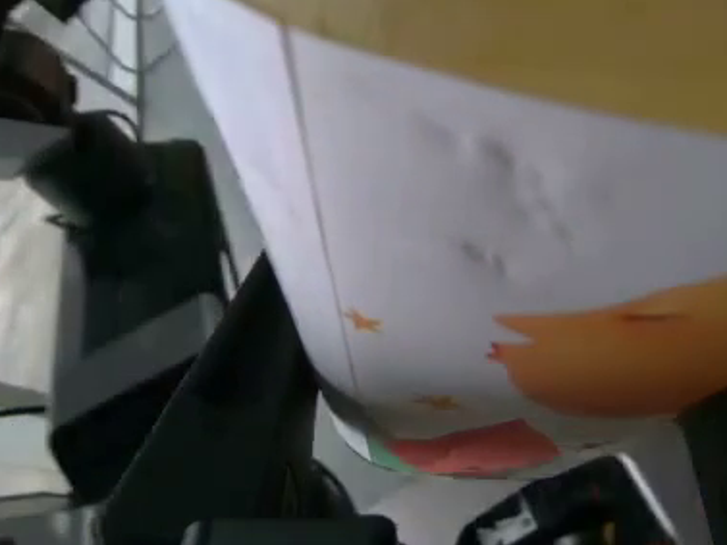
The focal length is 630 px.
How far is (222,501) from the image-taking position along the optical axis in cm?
7.5

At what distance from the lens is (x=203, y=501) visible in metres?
0.075

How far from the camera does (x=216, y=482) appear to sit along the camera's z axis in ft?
0.253

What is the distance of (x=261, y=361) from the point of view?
0.091 m

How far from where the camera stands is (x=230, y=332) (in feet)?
0.312

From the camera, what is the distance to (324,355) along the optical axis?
0.084 meters

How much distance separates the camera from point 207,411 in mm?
84
